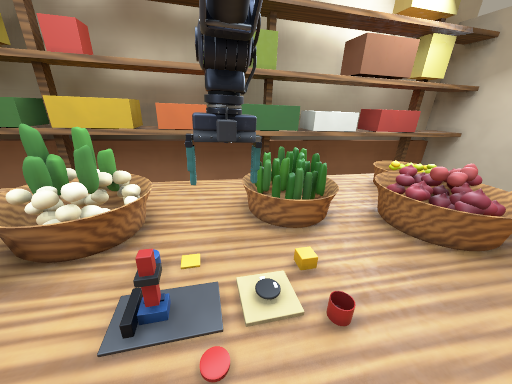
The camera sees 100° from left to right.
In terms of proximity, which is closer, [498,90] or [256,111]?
[256,111]

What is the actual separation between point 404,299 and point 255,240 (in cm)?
42.6

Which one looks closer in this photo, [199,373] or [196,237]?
[199,373]

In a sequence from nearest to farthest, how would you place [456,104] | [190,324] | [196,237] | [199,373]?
[199,373] → [190,324] → [196,237] → [456,104]

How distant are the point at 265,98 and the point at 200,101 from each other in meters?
0.663

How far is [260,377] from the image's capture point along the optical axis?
35.9 centimetres

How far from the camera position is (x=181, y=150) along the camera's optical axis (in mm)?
2227

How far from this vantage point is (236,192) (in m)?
1.124

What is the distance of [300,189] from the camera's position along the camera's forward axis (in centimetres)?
77.2

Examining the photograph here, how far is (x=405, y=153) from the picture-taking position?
2.688m

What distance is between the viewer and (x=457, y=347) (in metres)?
0.417

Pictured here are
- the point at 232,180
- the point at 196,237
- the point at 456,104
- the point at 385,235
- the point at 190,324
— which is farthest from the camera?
the point at 456,104

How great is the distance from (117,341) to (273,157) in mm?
2251

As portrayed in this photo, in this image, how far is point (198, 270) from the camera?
586 millimetres

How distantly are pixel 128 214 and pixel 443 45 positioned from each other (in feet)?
10.293

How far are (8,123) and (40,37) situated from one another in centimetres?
68.2

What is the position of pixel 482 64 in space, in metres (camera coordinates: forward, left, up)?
(2.334, -2.454, 1.381)

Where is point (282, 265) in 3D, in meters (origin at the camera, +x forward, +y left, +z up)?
(0.616, -0.076, -0.210)

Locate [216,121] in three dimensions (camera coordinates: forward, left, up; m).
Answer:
(0.370, 0.068, 0.121)

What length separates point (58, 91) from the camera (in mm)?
1890

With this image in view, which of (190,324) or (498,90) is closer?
(190,324)

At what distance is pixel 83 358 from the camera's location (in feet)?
1.234

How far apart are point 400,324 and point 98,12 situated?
2.710 meters
